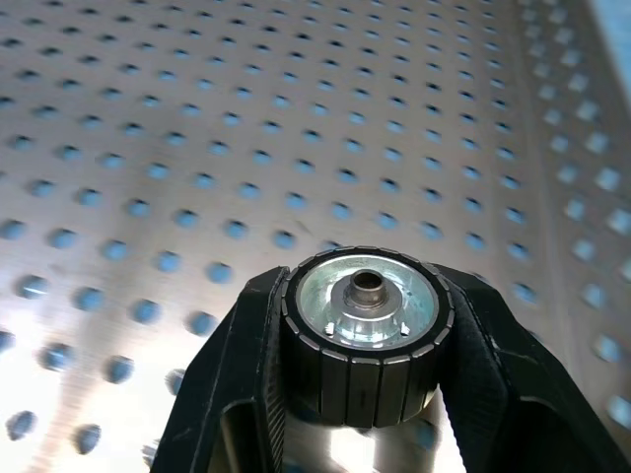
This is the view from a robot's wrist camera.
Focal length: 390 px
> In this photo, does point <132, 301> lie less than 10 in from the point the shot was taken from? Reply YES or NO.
YES
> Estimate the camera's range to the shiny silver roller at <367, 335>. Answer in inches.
~3.0 in
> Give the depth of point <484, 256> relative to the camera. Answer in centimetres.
~14.3 cm
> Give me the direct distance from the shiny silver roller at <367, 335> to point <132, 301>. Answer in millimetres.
~80 mm
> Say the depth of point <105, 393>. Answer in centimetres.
~10.7 cm
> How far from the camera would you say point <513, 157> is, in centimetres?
~17.2 cm
